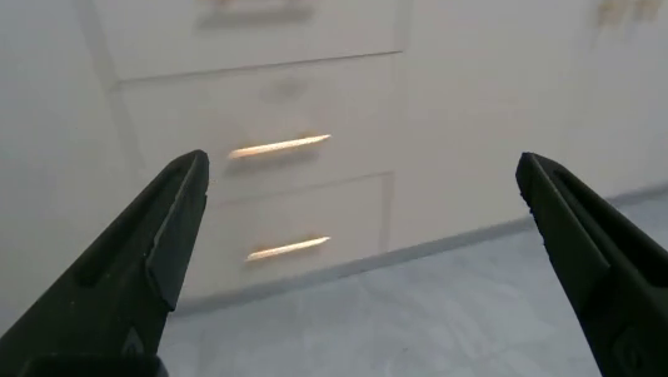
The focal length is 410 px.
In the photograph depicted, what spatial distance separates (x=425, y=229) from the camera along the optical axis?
0.809 metres

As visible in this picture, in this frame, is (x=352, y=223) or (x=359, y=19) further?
(x=352, y=223)

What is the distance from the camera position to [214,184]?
591 mm

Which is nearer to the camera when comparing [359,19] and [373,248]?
[359,19]

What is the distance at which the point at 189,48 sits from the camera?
466mm

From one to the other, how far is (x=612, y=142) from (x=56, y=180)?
995mm

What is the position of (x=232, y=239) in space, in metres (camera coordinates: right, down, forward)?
(-0.165, 0.083, 0.667)

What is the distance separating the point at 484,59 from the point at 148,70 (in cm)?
46.5

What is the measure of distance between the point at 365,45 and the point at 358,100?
79 mm

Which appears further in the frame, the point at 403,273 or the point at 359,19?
the point at 403,273

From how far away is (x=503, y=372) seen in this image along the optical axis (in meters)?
0.728

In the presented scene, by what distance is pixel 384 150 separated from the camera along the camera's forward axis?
25.70 inches

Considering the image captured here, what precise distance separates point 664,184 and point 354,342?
0.916 metres

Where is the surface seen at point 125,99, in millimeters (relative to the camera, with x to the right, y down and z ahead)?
(-247, -106, 480)

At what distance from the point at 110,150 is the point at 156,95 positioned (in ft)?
0.318

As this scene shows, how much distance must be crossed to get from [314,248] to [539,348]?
45.5 cm

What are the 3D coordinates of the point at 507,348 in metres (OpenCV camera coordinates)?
(0.318, 0.294, 0.757)

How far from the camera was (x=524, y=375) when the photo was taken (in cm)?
72.4

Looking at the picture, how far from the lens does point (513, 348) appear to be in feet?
2.484

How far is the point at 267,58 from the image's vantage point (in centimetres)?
50.1

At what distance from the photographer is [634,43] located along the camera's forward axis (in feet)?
2.230
